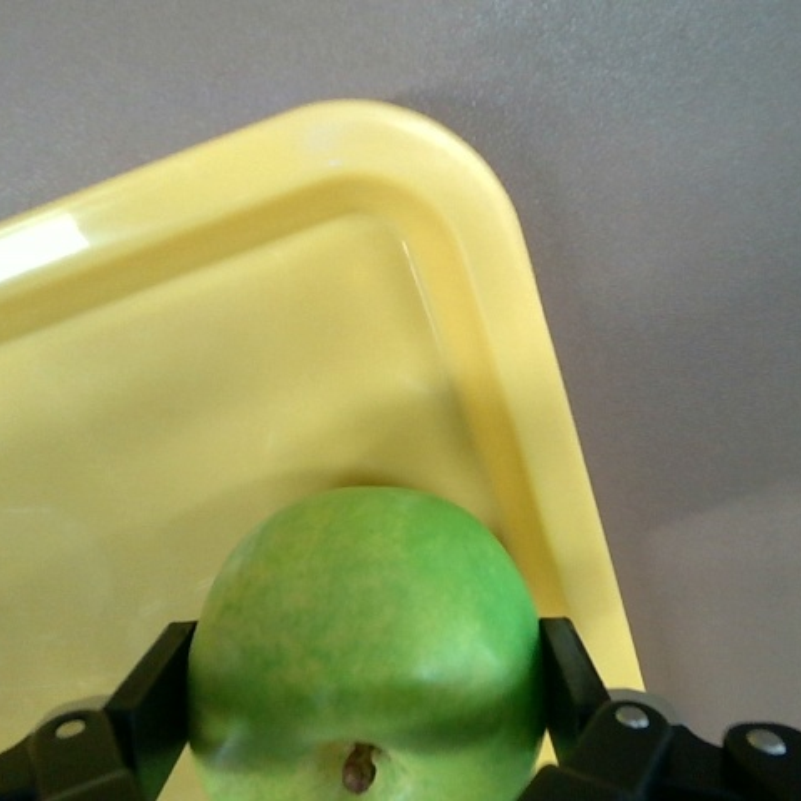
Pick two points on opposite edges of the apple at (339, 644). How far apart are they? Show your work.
Real size ~ 7.4 cm
Edge pixels: (191, 644), (539, 644)
Size in pixels = 539 - 191 = 348 px
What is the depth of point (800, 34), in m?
0.153
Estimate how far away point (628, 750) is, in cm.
9.9
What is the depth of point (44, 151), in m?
0.154
